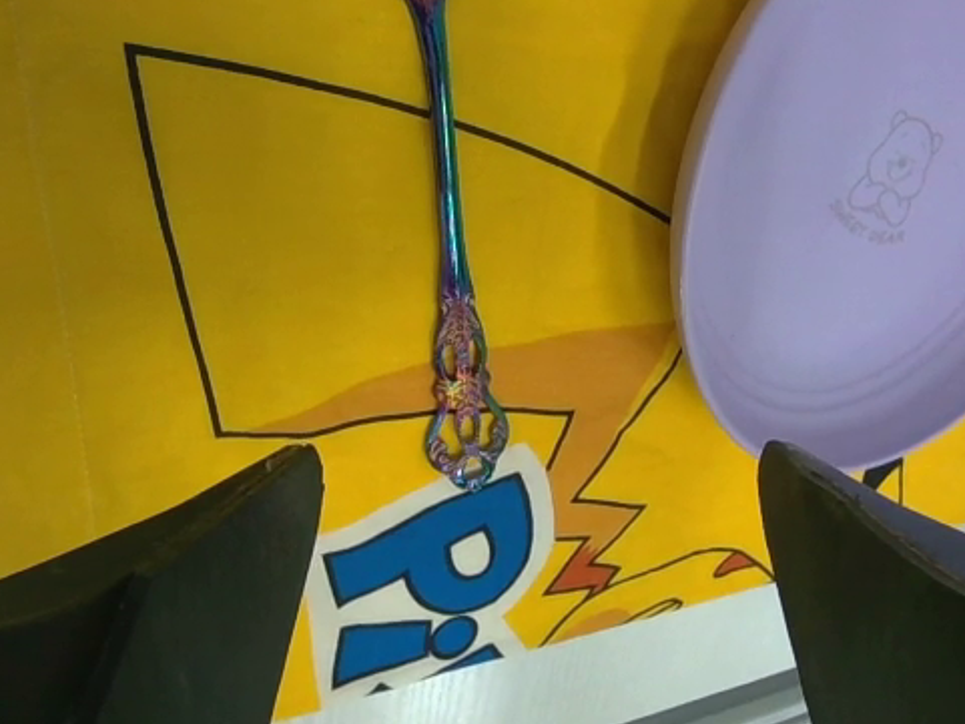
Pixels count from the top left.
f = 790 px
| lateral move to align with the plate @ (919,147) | right 12.3 cm |
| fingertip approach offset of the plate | 13.5 cm |
